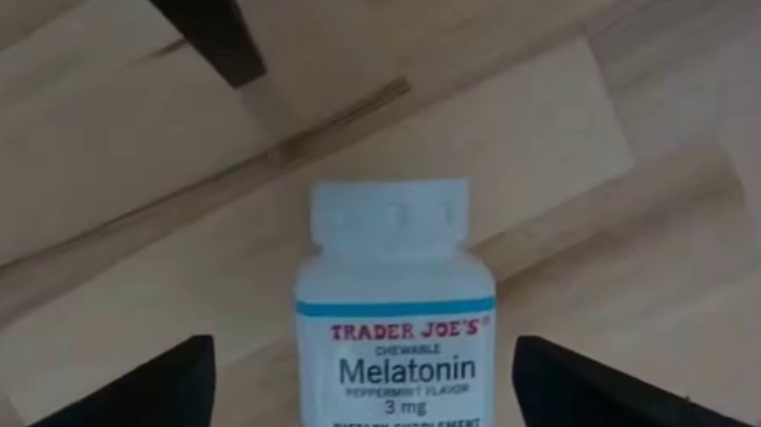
The real width of the white cap seen at (366, 214) is roughly 14 mm.
Looking through the camera, the white cap seen at (366, 214) is about 122 mm away.
Taking its longest dimension, the white cap seen at (366, 214) measures about 37 mm.
The straight-line distance between the white cap seen at (366, 214) and the bottle seen at (396, 303) is 21 mm.
